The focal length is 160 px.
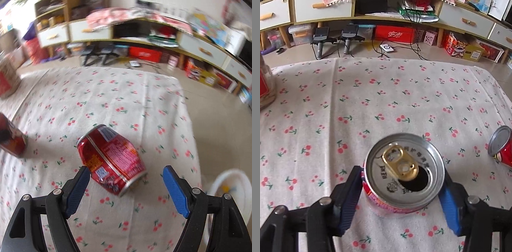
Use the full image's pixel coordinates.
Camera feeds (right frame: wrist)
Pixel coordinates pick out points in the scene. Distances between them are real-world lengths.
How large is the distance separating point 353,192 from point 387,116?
0.14 m

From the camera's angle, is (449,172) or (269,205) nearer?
(269,205)

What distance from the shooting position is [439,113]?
9.19 inches

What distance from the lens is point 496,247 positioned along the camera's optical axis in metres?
0.12

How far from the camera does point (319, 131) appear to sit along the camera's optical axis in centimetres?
18.9

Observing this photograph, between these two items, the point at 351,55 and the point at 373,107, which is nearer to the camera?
the point at 373,107

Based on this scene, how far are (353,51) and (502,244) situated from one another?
1.02 metres

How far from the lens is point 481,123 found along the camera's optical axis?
0.24 metres

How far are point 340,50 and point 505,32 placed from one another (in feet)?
4.18

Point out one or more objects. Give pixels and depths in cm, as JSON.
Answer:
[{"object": "cherry-print tablecloth", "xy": [378, 100], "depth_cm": 23.4}, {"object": "upright pink-red drink can", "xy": [403, 174], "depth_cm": 8.7}]

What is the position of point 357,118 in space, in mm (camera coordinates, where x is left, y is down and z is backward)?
(38, -10, -211)

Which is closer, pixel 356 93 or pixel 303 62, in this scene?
pixel 356 93

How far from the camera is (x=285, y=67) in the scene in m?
0.26

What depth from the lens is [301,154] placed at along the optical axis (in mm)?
169

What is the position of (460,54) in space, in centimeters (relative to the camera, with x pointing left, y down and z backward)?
(-53.7, -53.0, -100.8)

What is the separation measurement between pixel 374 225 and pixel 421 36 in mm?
1220

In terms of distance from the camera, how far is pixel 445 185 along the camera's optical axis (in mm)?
88

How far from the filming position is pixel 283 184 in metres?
0.14
